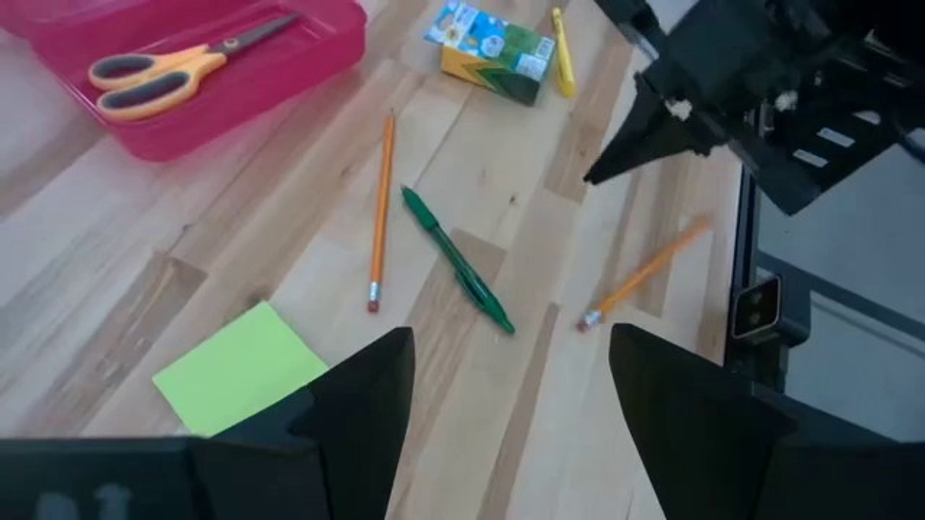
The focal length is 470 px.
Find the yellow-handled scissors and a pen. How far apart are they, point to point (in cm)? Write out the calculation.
Yellow-handled scissors: pixel (149, 81), depth ≈ 36.5 cm
Pen: pixel (477, 289), depth ≈ 34.2 cm
Difference across the image ≈ 30.5 cm
Depth difference = 36.5 - 34.2 = 2.3 cm
Distance = √(difference across the image² + depth difference²) = √(30.5² + 2.3²) = 30.6 cm
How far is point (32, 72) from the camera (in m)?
0.366
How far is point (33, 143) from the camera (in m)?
0.338
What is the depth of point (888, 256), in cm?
169.4
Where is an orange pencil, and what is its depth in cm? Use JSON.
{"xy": [593, 317], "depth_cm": 35.6}
